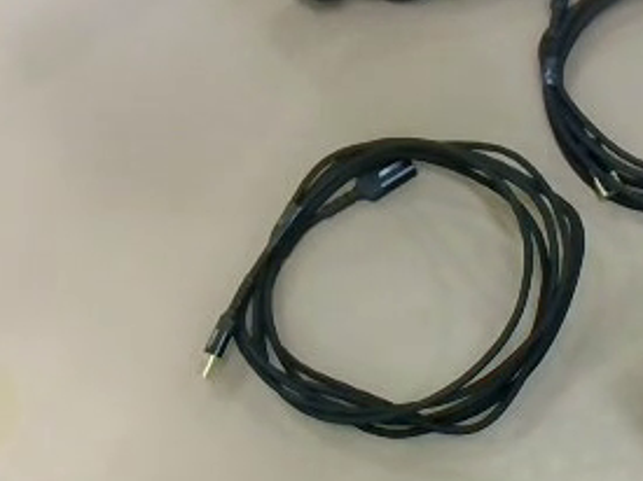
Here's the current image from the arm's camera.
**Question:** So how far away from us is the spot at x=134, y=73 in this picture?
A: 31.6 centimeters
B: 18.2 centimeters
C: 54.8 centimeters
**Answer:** C

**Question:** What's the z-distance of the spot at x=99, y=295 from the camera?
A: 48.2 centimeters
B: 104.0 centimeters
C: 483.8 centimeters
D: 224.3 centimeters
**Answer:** A

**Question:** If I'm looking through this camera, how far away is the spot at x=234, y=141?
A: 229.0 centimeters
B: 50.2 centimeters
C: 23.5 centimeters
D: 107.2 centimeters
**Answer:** B

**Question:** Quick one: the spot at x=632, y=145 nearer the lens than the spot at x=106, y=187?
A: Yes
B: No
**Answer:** A

